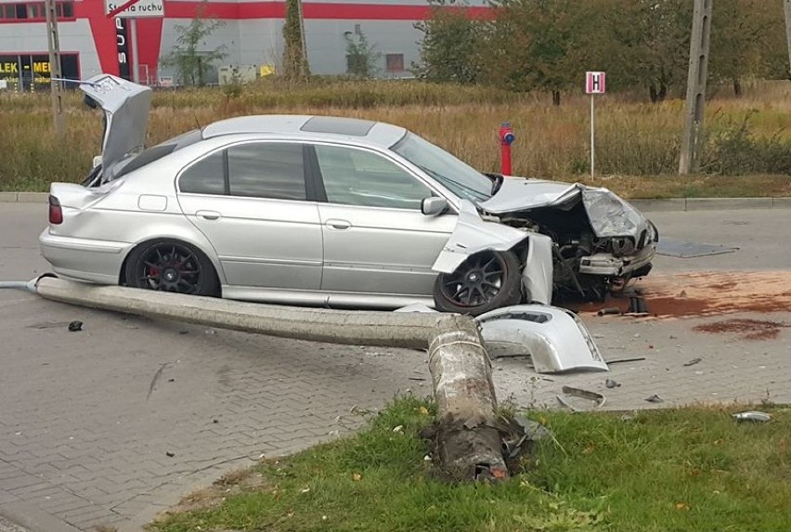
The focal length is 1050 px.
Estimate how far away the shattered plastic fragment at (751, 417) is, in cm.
585.2
